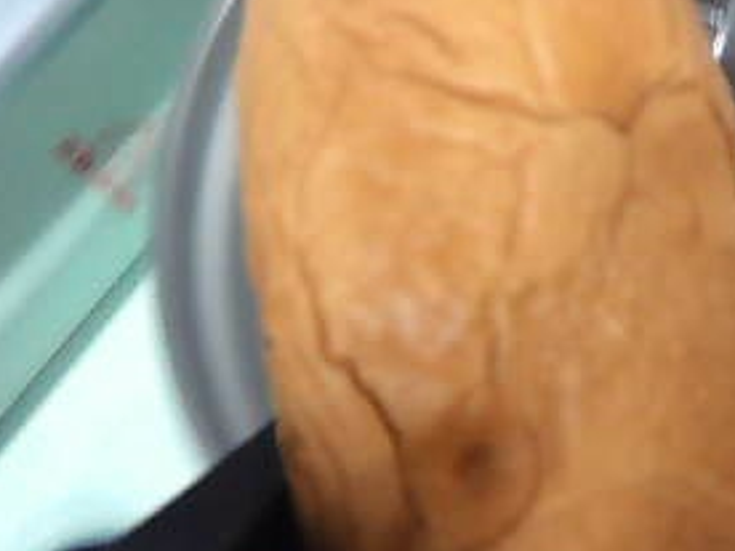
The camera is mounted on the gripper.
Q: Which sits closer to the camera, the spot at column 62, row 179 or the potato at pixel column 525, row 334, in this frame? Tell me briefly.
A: The potato at pixel column 525, row 334 is in front.
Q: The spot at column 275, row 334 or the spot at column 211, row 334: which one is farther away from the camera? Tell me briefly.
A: The farther one is the spot at column 211, row 334.
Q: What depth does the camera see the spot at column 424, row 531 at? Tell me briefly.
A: About 9.7 centimeters from the camera.
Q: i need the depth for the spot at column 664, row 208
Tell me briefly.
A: Maybe 10.0 centimeters.
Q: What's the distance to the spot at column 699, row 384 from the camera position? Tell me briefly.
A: Its depth is about 9.7 centimeters.
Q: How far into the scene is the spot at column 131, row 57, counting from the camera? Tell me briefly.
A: About 25.0 centimeters from the camera.
